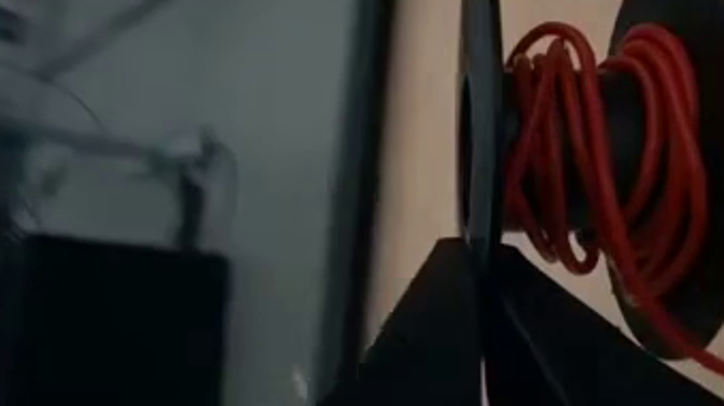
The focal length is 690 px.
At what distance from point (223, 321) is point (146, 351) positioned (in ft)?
0.774

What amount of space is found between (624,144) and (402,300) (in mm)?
46

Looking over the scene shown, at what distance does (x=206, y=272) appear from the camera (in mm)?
2138

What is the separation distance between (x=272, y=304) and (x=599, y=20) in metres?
1.769

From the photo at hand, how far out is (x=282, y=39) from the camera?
84.58 inches

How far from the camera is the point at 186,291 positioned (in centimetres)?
209.9

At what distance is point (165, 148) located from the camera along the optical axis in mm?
2696

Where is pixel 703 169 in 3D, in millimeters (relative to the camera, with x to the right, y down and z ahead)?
(51, -5, 98)

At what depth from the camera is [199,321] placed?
2.102 metres

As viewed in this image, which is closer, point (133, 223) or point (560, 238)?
point (560, 238)

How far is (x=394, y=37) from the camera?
1.280ft

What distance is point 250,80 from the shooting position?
7.477 feet

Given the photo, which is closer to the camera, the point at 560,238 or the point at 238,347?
the point at 560,238

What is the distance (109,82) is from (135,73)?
344 millimetres

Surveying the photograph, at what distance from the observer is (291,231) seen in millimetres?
1952

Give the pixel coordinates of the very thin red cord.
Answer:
(601,172)

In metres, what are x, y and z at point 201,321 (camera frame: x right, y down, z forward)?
(-0.461, 0.343, 2.106)

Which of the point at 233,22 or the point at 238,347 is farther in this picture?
the point at 233,22
